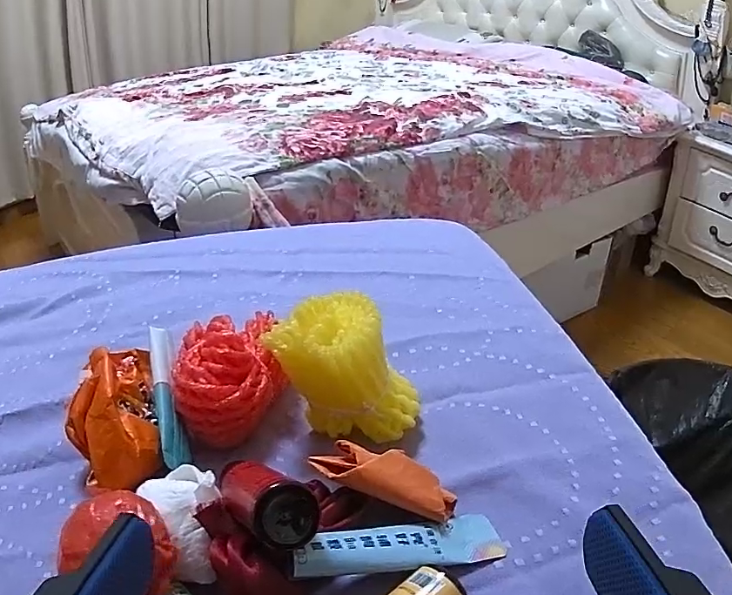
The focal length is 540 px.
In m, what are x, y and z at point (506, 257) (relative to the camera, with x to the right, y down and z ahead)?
(0.299, -0.090, 1.121)

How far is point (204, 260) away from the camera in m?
0.411

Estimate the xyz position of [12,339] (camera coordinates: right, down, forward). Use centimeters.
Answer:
(-25.1, 2.1, 32.0)

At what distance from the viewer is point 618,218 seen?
57.29 inches

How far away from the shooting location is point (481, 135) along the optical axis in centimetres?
94.2

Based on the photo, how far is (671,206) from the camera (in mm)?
1612

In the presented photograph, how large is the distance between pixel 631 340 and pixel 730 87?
115.1 cm

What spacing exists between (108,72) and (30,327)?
2.646 meters

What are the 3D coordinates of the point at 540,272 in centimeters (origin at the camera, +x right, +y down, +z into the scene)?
(42.9, -6.9, 127.7)

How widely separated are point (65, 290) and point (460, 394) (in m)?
0.310

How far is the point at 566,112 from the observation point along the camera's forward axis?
113.0cm

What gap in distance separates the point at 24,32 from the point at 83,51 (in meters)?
0.350

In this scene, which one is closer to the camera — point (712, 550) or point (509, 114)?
point (712, 550)

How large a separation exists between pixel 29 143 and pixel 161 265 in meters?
1.818

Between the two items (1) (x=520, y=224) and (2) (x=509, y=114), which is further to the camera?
(1) (x=520, y=224)

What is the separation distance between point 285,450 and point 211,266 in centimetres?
20.6

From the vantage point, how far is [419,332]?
319 millimetres

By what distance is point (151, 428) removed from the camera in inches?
8.65

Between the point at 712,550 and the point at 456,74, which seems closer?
the point at 712,550

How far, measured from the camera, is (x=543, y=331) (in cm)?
32.1

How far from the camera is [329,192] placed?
731mm

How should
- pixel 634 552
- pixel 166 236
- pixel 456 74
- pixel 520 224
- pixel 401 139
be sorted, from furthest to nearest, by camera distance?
pixel 456 74, pixel 520 224, pixel 401 139, pixel 166 236, pixel 634 552

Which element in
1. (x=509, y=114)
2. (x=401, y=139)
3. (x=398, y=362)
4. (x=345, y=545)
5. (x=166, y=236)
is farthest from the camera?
(x=509, y=114)
